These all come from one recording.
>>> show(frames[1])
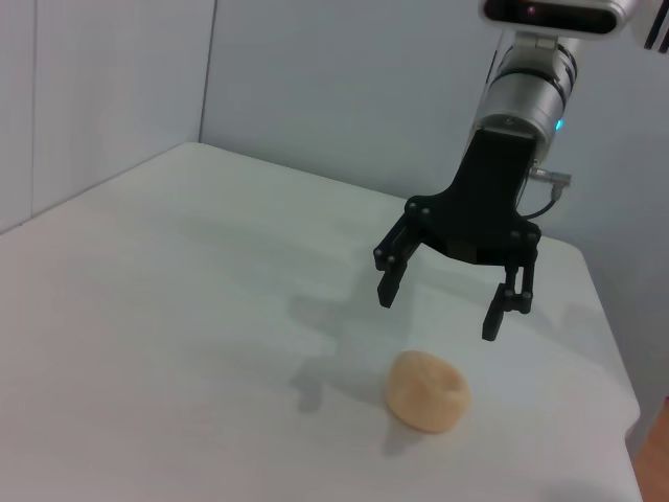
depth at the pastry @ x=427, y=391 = 45.2 cm
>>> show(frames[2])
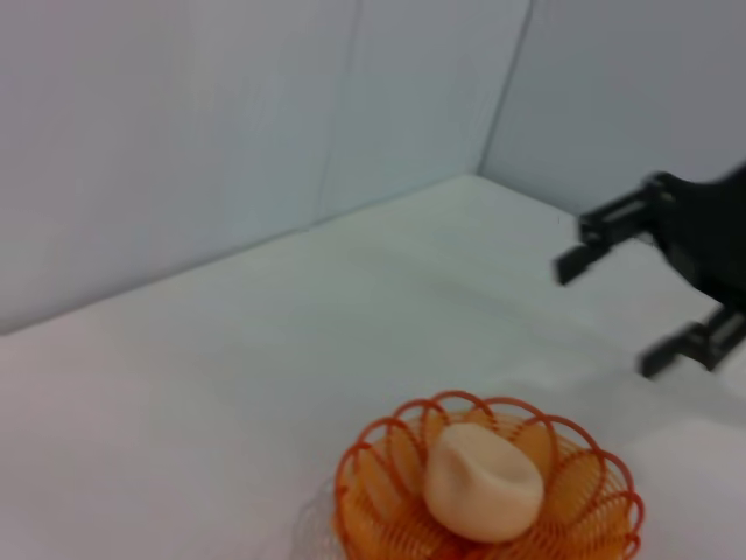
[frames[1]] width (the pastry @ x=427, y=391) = 6.2 cm
